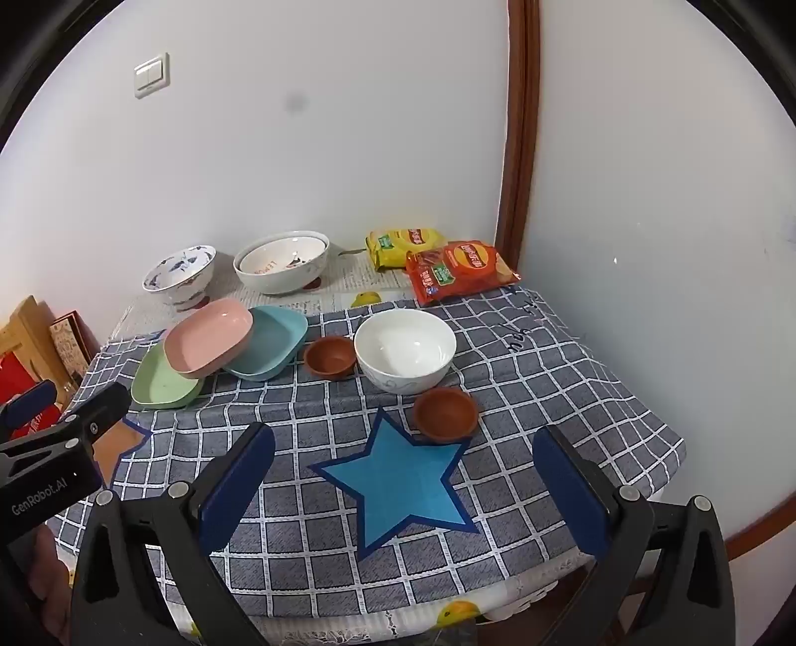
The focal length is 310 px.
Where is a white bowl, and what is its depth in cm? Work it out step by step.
Position in the image: (404, 351)
Edge pixels: (355, 351), (454, 351)
Size in pixels = 454 - 355 = 99 px
True size ≈ 11.9 cm
Depth = focal length * true size / size in pixels = 310 * 11.9 / 99 = 37.3 cm
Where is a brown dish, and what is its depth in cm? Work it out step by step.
Position in the image: (446, 413)
Edge pixels: (413, 415), (477, 415)
Size in pixels = 477 - 413 = 64 px
True size ≈ 7.0 cm
Depth = focal length * true size / size in pixels = 310 * 7.0 / 64 = 33.9 cm
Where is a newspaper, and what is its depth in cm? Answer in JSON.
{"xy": [349, 274], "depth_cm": 59.7}
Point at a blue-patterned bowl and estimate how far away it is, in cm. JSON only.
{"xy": [167, 279], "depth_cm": 52.8}
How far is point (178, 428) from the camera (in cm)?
30.5
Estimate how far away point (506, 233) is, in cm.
72.3
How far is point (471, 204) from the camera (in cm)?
69.4
